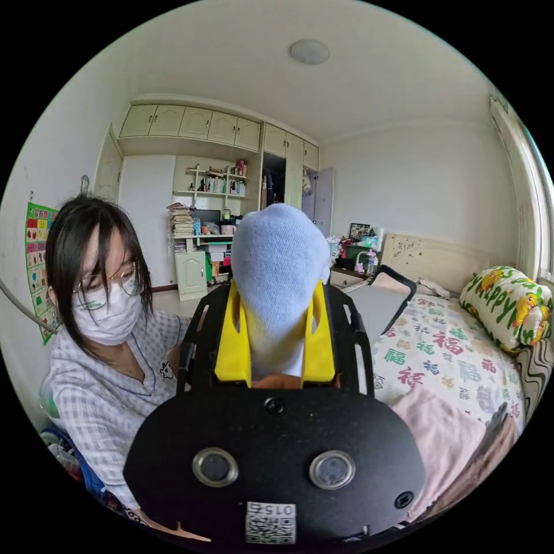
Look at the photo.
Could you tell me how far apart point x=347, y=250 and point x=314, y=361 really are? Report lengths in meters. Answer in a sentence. As the crow flies, point x=347, y=250 to point x=314, y=361 is 2.76 m.
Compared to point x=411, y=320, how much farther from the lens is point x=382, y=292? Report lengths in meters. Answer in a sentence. With point x=411, y=320 set to zero depth, point x=382, y=292 sits at 0.58 m.
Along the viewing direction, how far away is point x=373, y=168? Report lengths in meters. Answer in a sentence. The depth of point x=373, y=168 is 2.26 m.
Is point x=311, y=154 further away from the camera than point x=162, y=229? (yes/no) yes
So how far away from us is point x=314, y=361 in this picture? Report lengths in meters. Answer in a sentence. From where the picture was taken, point x=314, y=361 is about 0.06 m away.
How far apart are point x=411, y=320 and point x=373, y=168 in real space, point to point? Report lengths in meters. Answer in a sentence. From point x=411, y=320 to point x=373, y=168 it is 2.81 m.
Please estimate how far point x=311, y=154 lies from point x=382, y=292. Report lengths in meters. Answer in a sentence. A string stretched from point x=311, y=154 to point x=382, y=292 would measure 3.28 m.
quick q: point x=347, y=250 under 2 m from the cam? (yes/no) no
